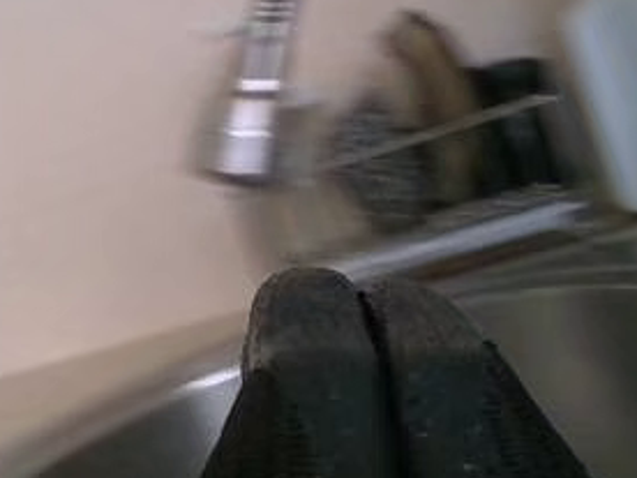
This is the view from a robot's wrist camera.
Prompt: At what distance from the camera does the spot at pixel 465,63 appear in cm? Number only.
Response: 52.7

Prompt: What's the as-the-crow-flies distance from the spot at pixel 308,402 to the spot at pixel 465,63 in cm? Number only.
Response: 47.7

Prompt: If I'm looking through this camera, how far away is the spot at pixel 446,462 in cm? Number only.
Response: 6.6

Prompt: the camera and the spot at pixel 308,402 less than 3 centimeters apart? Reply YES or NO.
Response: NO.

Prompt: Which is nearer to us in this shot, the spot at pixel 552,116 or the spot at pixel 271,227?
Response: spot at pixel 552,116

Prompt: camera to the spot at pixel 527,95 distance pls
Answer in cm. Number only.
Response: 53.7

